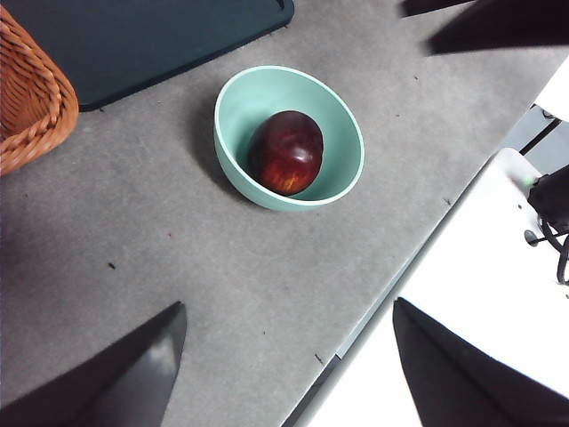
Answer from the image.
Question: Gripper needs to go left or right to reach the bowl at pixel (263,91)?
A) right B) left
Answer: B)

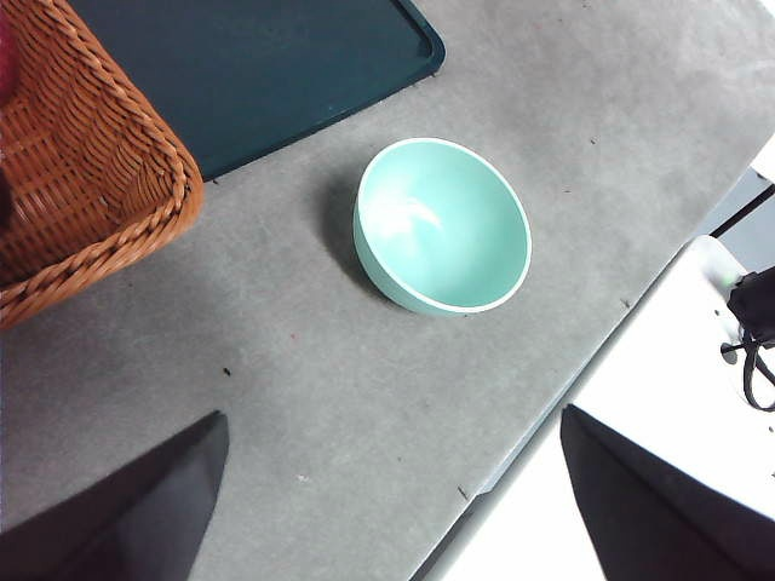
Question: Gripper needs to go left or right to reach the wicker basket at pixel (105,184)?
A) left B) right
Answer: A)

